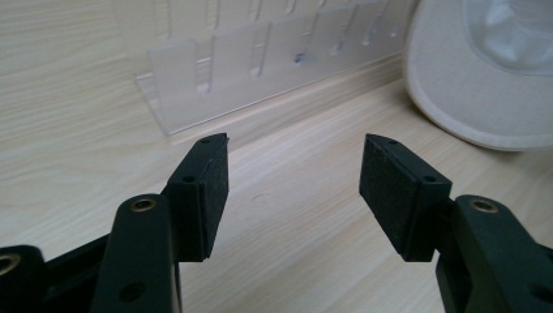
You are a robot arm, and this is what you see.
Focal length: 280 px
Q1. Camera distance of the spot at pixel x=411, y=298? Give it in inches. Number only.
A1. 6.2

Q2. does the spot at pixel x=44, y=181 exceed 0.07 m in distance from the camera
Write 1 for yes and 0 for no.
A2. 1

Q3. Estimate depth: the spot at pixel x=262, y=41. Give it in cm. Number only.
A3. 17.7

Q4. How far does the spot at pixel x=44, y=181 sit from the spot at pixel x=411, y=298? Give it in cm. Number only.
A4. 22.1

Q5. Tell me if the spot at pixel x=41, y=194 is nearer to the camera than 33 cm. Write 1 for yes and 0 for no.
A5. 1

